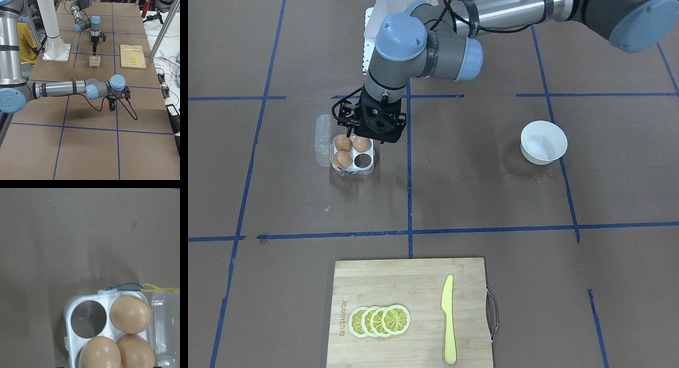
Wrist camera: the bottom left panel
Prompt: In the actual world, pixel (170, 248) is how far from the box at (85, 299)? A rough figure will do.
Response: Approx. 16 cm

Prompt: What's the 3D distance pixel (117, 279) to pixel (134, 203)? A rough figure will do.
Response: Approx. 11 cm

Prompt: how far away is the box at (85, 299) from the camera in this shot
A rough figure will do.
Response: Approx. 19 cm

Prompt: How much deeper does pixel (134, 203) sit in the image than pixel (45, 287)? A rough figure will do.
Response: Approx. 4 cm

